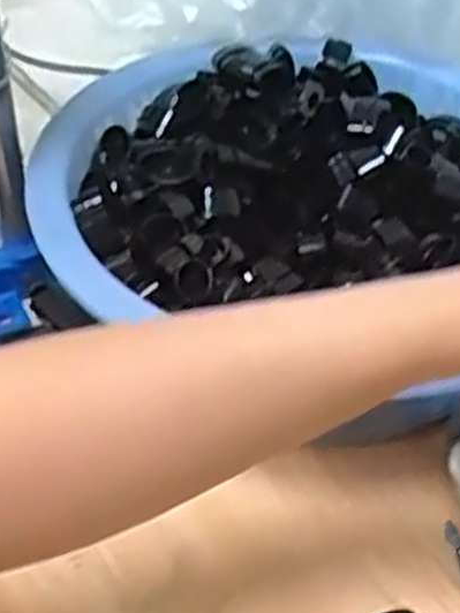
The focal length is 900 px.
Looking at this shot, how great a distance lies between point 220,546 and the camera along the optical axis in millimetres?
472

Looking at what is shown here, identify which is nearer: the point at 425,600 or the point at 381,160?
the point at 425,600

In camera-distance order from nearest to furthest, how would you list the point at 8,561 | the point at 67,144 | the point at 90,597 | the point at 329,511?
the point at 8,561 → the point at 90,597 → the point at 329,511 → the point at 67,144

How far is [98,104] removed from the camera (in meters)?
0.643

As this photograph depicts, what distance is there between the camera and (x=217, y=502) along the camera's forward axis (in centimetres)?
48.9

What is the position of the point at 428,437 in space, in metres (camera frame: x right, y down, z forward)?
(0.122, 0.080, 0.548)

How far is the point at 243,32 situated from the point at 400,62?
0.117 metres

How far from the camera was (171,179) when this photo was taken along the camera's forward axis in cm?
59.5

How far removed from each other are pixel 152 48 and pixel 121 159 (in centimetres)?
11.7

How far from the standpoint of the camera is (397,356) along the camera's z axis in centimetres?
30.7

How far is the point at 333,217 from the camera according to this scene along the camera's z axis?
0.633 metres

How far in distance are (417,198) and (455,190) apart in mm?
26

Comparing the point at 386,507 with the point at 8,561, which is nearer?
the point at 8,561

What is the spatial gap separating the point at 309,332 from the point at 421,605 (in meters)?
0.218

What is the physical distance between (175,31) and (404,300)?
1.391ft

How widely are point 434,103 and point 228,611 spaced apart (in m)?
0.421

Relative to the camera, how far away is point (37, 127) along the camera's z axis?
62.9 cm

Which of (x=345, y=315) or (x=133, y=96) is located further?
(x=133, y=96)

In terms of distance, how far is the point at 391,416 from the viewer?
53.0cm

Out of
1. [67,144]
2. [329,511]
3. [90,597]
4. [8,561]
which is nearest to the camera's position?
[8,561]

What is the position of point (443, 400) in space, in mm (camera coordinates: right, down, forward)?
(126, 55, 526)

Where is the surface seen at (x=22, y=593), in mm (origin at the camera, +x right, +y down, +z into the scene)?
(-105, 145, 445)

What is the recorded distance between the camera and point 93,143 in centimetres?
61.0
